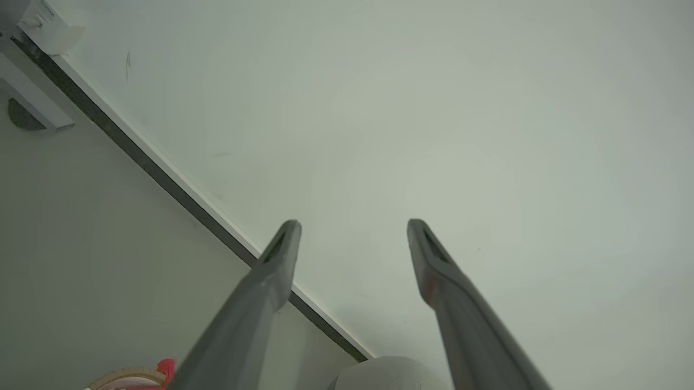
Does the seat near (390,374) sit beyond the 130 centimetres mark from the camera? no
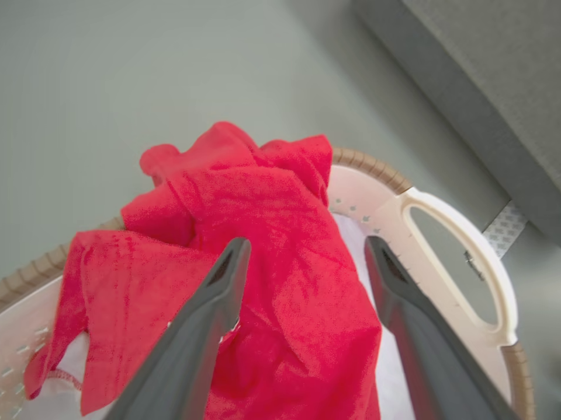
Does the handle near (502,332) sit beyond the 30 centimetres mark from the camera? no
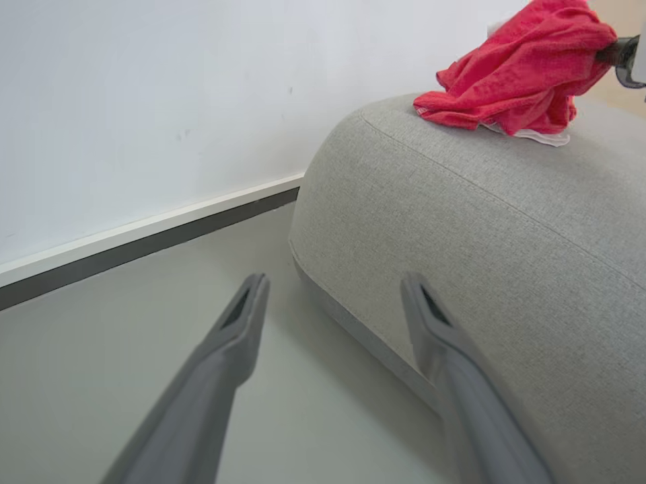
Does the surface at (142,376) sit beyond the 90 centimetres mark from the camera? no
